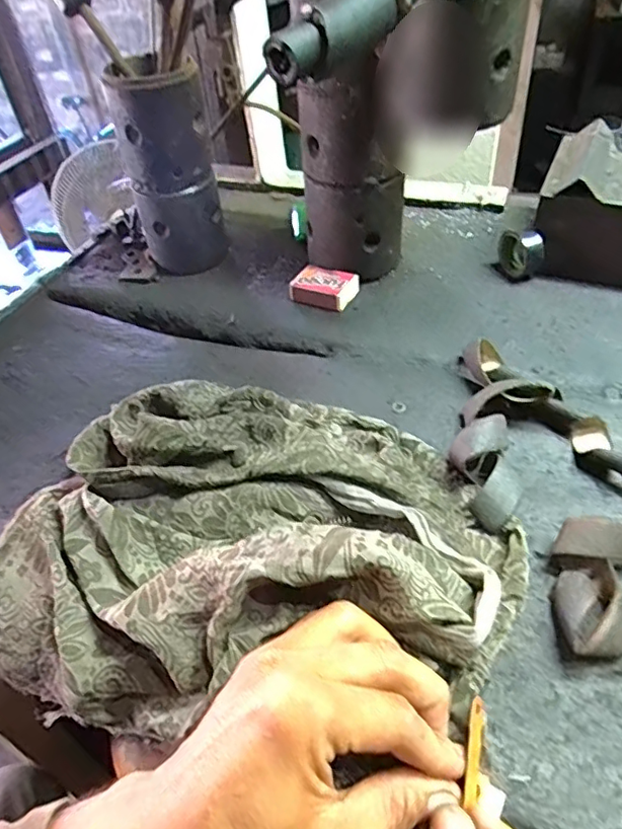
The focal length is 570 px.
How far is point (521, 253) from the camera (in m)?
0.51
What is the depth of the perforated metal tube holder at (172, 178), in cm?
52.8
